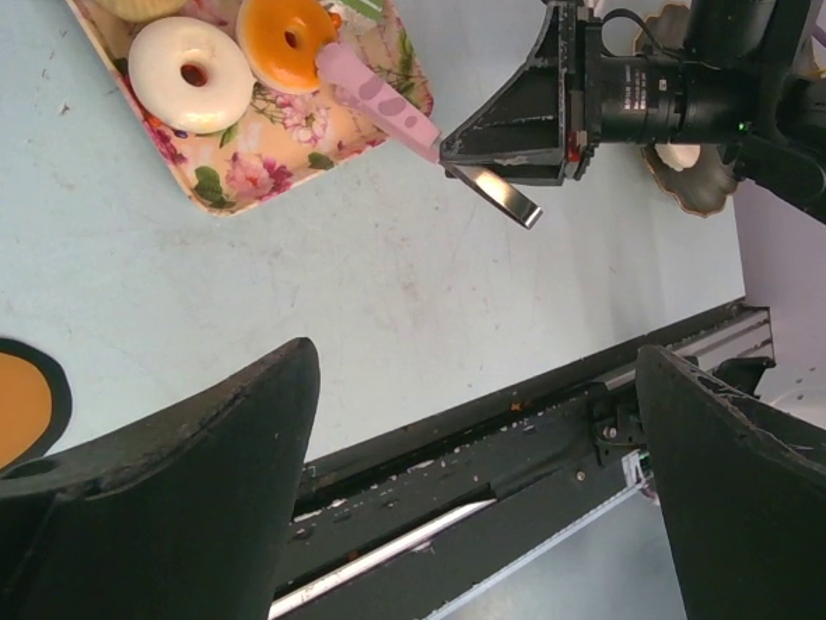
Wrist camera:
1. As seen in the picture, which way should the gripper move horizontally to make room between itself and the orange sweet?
right
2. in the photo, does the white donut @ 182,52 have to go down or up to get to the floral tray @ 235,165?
down
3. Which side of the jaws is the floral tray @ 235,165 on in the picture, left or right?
left
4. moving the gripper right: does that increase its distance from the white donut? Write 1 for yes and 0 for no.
1
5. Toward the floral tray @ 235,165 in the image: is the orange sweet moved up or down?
down
